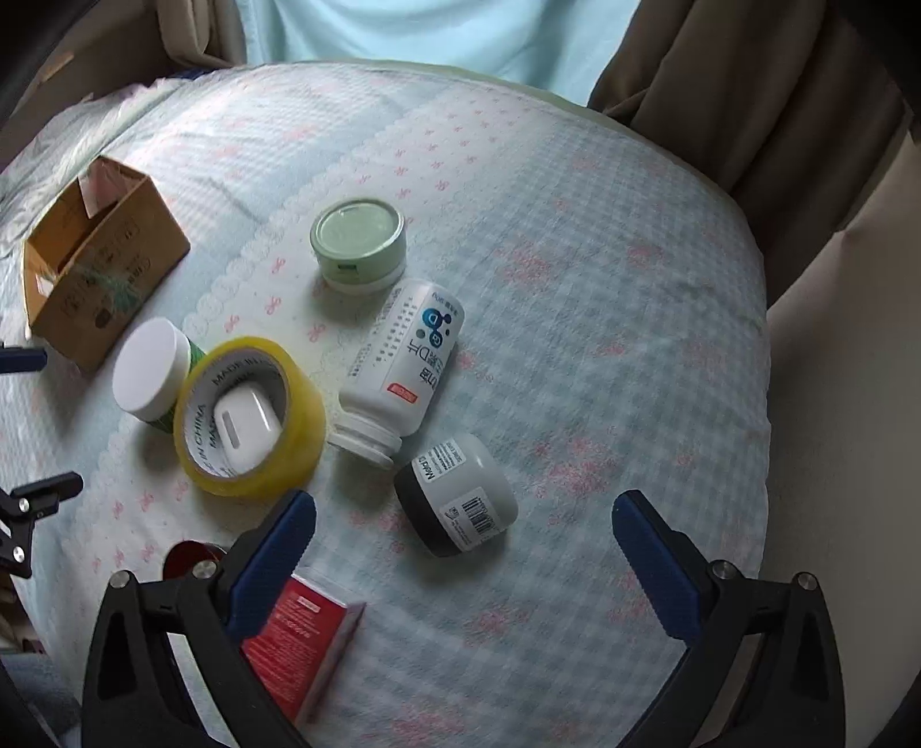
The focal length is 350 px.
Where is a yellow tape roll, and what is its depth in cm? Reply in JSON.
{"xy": [250, 416], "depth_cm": 18.9}
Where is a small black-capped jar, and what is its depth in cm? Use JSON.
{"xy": [457, 494], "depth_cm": 15.3}
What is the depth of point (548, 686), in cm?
15.3
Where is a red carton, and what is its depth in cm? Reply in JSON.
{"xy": [293, 639], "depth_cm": 12.5}
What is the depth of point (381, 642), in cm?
16.0
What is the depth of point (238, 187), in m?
0.28
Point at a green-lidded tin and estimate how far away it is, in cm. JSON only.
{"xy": [357, 239], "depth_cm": 21.6}
